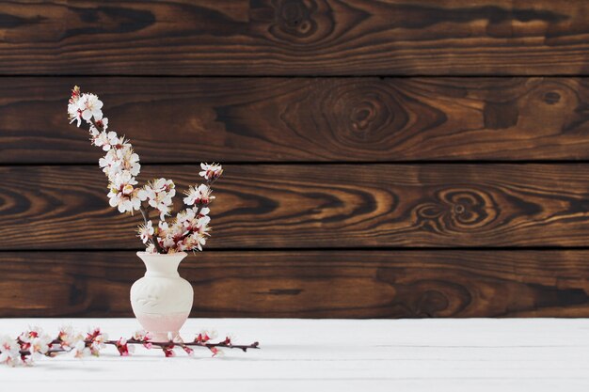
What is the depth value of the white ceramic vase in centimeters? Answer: 101.7
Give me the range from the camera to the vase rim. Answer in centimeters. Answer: 102.5
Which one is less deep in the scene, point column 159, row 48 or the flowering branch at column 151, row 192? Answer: flowering branch at column 151, row 192
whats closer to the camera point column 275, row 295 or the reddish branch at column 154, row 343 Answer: reddish branch at column 154, row 343
